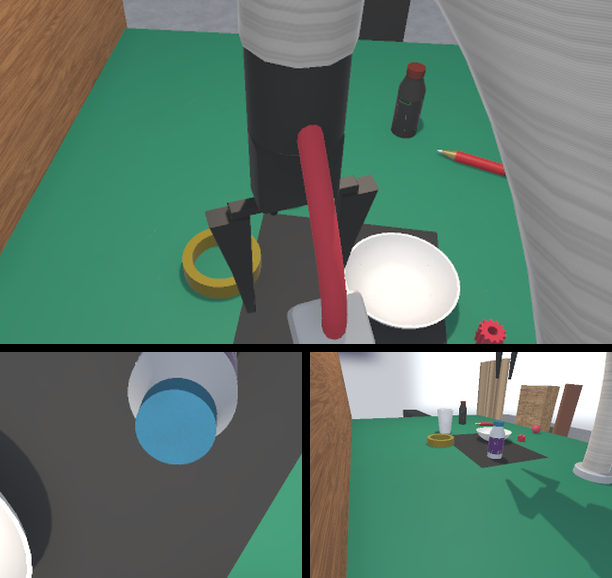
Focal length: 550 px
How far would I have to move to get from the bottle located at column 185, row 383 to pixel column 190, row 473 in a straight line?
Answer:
About 5.5 inches, straight-line.
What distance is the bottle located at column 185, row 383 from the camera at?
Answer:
Around 8.0 inches.
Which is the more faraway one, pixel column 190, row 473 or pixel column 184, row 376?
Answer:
Pixel column 190, row 473 is farther.
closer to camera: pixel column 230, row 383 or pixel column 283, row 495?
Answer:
Looks like pixel column 230, row 383.
